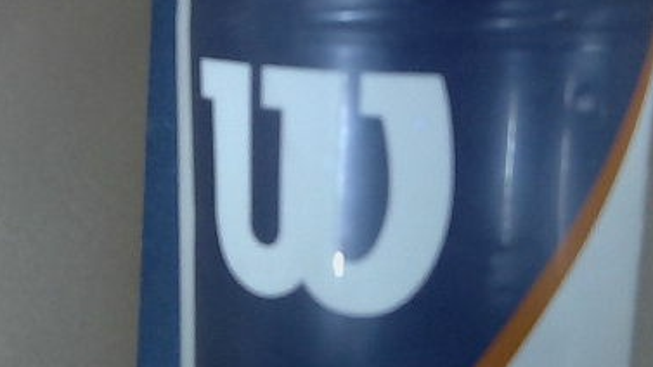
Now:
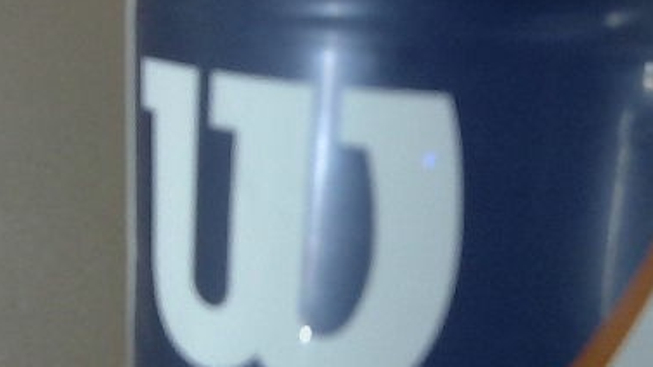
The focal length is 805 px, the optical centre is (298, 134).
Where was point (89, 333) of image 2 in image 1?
[50, 303]
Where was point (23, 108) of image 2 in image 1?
out of view
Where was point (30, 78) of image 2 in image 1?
out of view
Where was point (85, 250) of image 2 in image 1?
[36, 217]
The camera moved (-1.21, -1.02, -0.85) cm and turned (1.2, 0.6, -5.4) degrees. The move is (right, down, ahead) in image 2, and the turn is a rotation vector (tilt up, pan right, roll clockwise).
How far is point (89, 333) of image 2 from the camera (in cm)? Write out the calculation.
In image 1: (50, 303)
Lens distortion: small
Without the rotation = (50, 303) rotated by (-1.2, -0.6, 5.4) degrees = (24, 297)
Parallax in x = 24 - 89 = -65 px
Pixels from centre = 24 - 298 = -274 px
Depth = (focal length * move right - pixels from centre * move ahead) / parallax = (805 * (-1.21) - (-274) * (-0.85)) / (-65) = (-974.05 - 232.9) / (-65) = -1206.95 / (-65) = 18.6 cm
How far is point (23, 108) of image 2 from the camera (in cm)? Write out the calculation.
In image 1: out of view, so can't triangulate
Estimated depth ~ 17.8 cm
